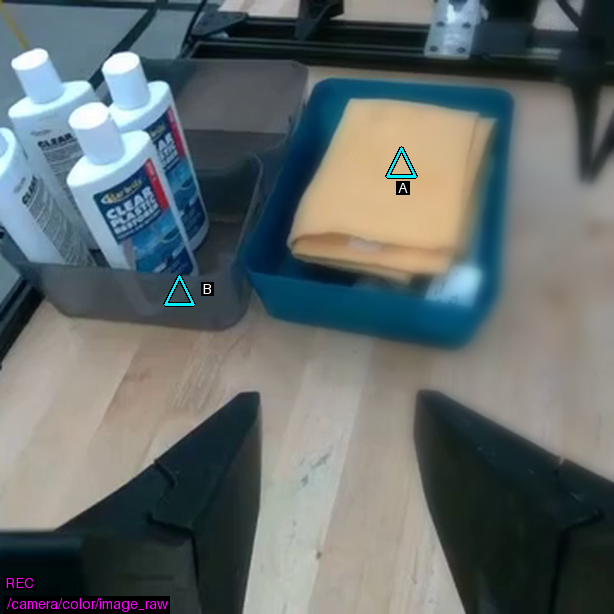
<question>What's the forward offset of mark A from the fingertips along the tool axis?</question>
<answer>37.6 cm</answer>
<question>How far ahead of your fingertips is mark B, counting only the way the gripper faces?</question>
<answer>30.1 cm</answer>
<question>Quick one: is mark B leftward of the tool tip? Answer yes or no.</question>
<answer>yes</answer>
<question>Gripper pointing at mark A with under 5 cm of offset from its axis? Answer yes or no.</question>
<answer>no</answer>
